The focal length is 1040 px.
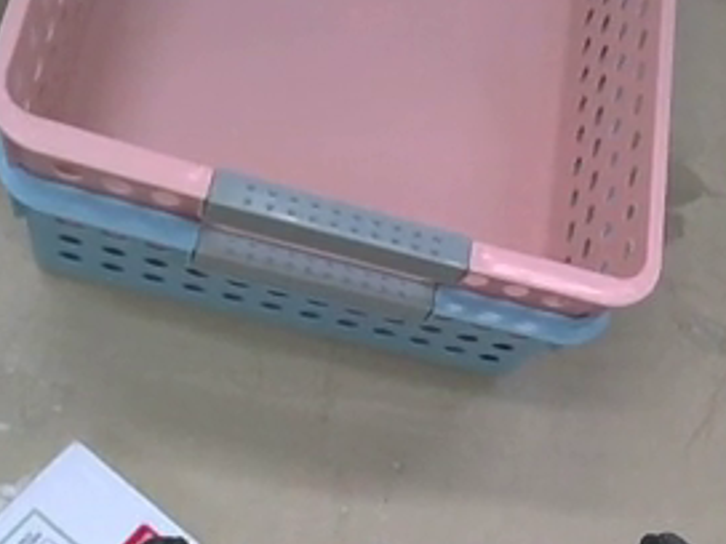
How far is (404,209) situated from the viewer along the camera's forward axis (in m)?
0.426

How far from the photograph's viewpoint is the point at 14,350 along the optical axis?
1.289 ft

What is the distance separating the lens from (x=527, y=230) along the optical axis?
43.6cm

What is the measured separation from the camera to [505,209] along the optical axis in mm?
439

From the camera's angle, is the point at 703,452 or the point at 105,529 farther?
the point at 703,452

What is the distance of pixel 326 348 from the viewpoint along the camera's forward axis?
423 mm

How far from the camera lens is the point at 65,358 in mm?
396

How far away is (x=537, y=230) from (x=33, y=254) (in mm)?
197

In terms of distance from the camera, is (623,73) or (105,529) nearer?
(105,529)

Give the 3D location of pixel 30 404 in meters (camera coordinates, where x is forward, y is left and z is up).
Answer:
(0.386, 0.119, -0.049)

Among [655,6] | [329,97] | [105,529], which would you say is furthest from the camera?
[329,97]

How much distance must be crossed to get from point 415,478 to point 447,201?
114mm

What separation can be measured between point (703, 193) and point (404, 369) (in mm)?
186

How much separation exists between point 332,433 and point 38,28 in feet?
0.582

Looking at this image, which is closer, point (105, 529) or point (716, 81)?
point (105, 529)

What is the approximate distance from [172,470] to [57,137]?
0.141 m

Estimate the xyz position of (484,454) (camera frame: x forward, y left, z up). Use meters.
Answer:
(0.420, -0.050, -0.075)

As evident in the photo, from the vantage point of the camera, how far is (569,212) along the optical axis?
1.363 ft

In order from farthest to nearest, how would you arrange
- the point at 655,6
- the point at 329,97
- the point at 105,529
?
the point at 329,97
the point at 655,6
the point at 105,529

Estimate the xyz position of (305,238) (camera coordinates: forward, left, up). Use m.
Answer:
(0.317, 0.016, 0.009)

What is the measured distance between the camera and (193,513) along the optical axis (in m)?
0.384

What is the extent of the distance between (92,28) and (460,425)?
208 mm

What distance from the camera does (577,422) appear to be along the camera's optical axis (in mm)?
437
